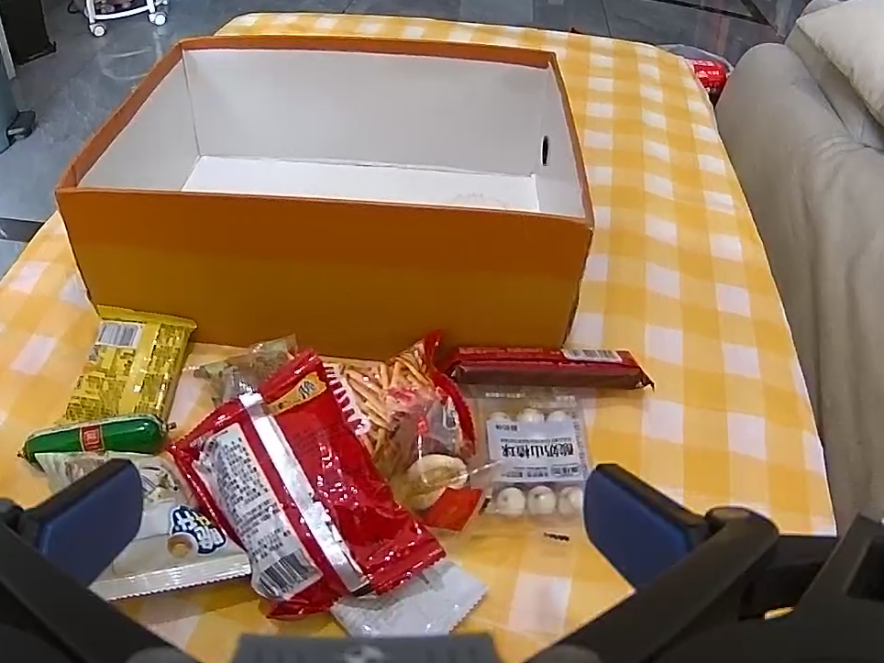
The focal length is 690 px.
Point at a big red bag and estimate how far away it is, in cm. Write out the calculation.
Position in the image: (281, 466)
Opposite edges: (235, 539), (370, 456)
Apparent size = sqrt((370 - 235)^2 + (539 - 456)^2) = 158 px
Actual size ≈ 7.2 cm
Distance = focal length * actual size / apparent size = 690 * 7.2 / 158 = 31.4 cm
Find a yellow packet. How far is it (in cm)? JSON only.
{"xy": [134, 363], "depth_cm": 39.2}
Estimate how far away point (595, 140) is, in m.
0.588
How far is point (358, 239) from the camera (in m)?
0.348
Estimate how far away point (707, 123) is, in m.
0.626
